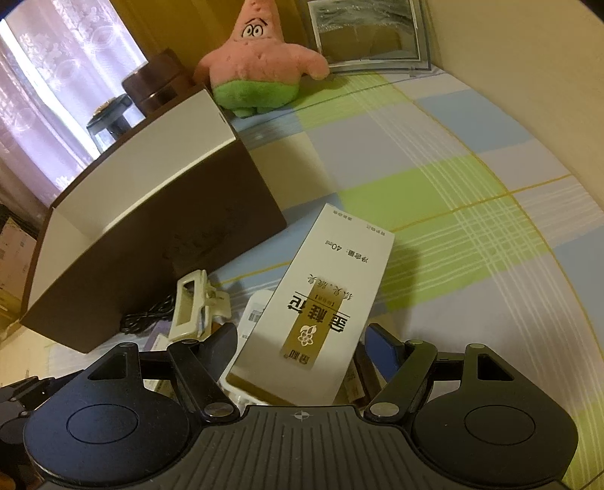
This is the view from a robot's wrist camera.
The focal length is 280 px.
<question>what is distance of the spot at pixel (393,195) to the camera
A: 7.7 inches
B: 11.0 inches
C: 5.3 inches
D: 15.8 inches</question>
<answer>B: 11.0 inches</answer>
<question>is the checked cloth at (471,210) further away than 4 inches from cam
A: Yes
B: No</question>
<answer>A: Yes</answer>
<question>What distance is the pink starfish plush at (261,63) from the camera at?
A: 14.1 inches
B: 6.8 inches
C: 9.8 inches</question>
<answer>A: 14.1 inches</answer>
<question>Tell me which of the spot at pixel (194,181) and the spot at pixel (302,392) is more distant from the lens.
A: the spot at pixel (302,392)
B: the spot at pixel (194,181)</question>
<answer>B: the spot at pixel (194,181)</answer>
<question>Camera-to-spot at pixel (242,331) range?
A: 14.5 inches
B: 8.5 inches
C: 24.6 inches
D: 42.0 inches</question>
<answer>B: 8.5 inches</answer>
